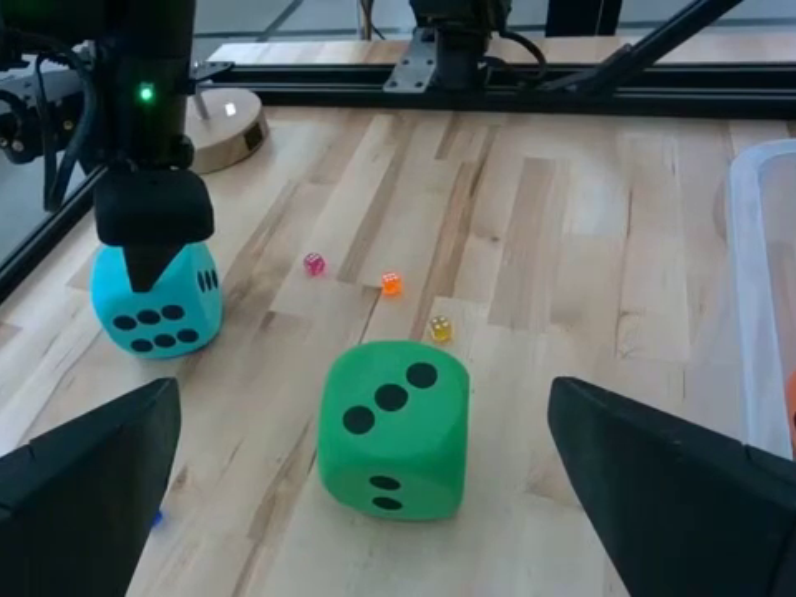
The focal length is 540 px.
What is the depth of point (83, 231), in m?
0.58
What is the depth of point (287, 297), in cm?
46.0
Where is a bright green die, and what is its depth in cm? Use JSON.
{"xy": [393, 415], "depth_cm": 27.9}
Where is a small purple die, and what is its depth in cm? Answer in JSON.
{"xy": [312, 262], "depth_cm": 47.5}
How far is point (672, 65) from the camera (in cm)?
56.2
